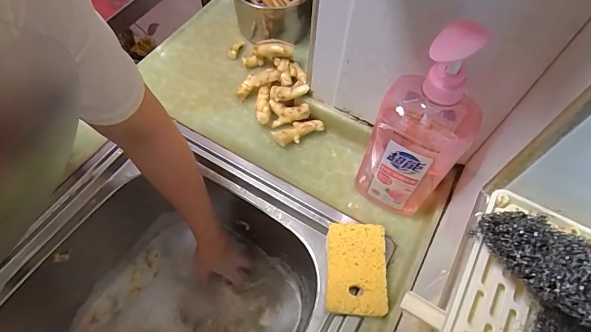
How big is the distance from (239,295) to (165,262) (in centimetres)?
14.4

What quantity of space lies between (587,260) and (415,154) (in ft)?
0.587

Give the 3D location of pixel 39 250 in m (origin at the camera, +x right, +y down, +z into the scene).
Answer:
(-0.344, 0.113, 0.486)

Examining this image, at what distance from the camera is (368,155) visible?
430mm

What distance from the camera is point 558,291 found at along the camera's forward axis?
19.5cm

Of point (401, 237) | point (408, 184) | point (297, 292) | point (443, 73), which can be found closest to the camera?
point (443, 73)

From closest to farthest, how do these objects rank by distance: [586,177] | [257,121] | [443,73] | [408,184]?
[586,177] < [443,73] < [408,184] < [257,121]

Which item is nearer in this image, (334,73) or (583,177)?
(583,177)

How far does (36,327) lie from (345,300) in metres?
0.528

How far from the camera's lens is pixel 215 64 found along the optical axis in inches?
24.68

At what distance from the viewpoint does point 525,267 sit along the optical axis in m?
0.217

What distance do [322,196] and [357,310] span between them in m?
0.155

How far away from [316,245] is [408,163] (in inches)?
6.95

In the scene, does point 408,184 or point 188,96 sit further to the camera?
point 188,96

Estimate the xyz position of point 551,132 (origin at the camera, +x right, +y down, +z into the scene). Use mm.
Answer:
(176, -23, 249)

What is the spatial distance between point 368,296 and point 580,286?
253 mm

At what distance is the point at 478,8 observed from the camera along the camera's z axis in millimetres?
342

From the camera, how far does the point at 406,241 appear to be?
47.1 cm

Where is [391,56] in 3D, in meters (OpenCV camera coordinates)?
(0.108, -0.123, 0.406)

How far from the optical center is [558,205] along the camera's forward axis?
277 millimetres

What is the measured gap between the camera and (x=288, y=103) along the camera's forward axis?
1.816 ft

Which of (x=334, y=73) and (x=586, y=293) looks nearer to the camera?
(x=586, y=293)

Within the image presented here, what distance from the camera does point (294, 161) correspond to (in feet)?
1.742
